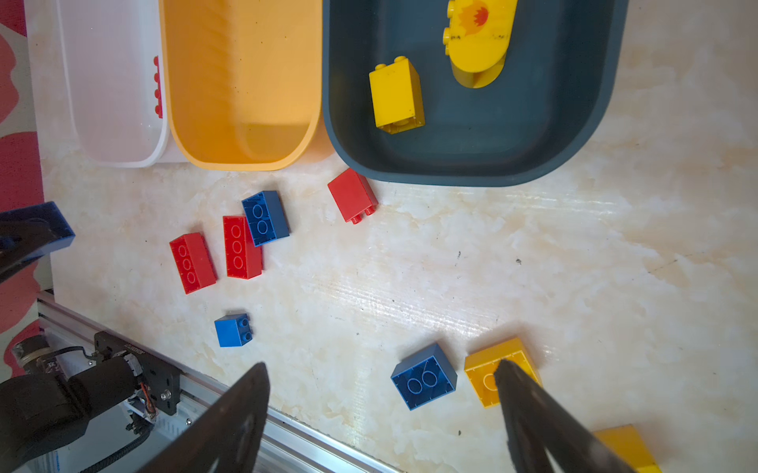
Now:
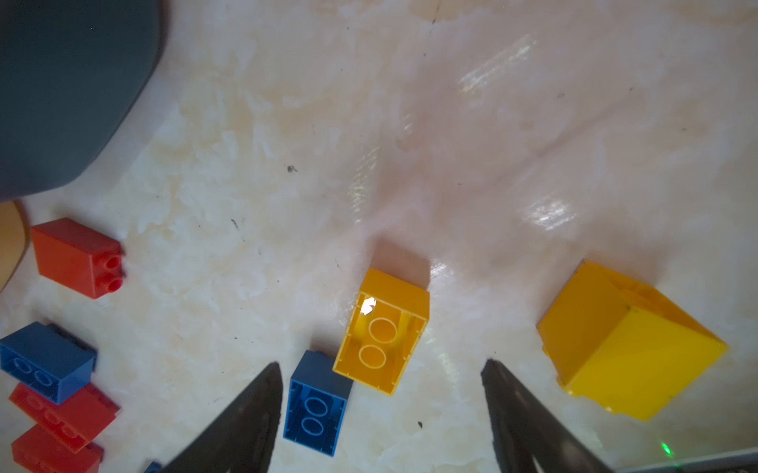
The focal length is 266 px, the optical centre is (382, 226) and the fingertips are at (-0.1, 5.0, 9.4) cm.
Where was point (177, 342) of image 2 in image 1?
[351, 271]
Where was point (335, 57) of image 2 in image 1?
[589, 242]
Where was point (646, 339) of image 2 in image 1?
out of view
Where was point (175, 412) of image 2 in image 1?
[301, 302]
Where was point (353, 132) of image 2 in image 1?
[567, 276]
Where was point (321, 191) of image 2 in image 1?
[524, 283]
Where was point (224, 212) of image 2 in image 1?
[459, 245]
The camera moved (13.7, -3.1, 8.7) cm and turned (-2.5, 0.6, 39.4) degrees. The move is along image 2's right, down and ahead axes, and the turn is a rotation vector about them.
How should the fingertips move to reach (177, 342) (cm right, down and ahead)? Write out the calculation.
Match in image 1: (351, 271)
Lens distortion: small
Without the rotation = (351, 271) rotated by (2.5, -0.6, -39.4) degrees = (380, 270)
Disparity in x = 380 - 177 = 203 px
Pixels from centre = 380 - 382 = -2 px
Depth = (focal length × move right - pixels from centre × move ahead) / disparity = (266 × 13.7 - (-2) × 8.7) / 203 = (3644.2 - (-17.4)) / 203 = 3661.6 / 203 = 18.0 cm
Right of the camera ≈ -14.0 cm
Down from the camera ≈ 7.4 cm
From the fingertips = (right, down, depth) - fingertips = (-14.0, 7.4, 18.0) - (-0.1, 5.0, 9.4) = (-13.9, 2.4, 8.6) cm
Between the fingers? no
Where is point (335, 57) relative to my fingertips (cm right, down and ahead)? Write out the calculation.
Match in image 1: (589, 242)
Lens distortion: small
Without the rotation = (589, 242) rotated by (2.5, -0.6, -39.4) degrees = (546, 97)
Disparity in x = 546 - 335 = 211 px
Pixels from centre = 546 - 382 = 164 px
Depth = (focal length × move right - pixels from centre × move ahead) / disparity = (266 × 13.7 - 164 × 8.7) / 211 = (3644.2 - 1426.8) / 211 = 2217.4 / 211 = 10.5 cm
Right of the camera ≈ -1.9 cm
Down from the camera ≈ -6.3 cm
From the fingertips = (right, down, depth) - fingertips = (-1.9, -6.3, 10.5) - (-0.1, 5.0, 9.4) = (-1.8, -11.3, 1.1) cm
Between the fingers? no
